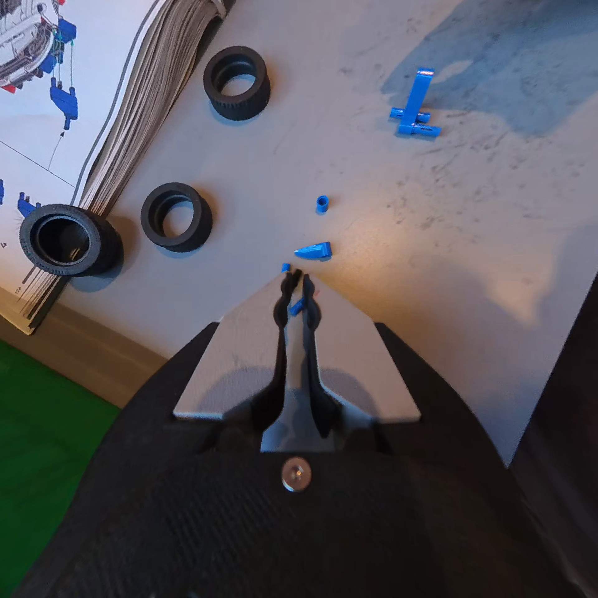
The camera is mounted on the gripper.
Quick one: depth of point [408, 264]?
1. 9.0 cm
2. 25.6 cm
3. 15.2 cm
3. 15.2 cm
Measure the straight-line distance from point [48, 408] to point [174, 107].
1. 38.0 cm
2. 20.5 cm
2. 20.5 cm
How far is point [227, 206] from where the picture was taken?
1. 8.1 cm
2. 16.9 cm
2. 16.9 cm
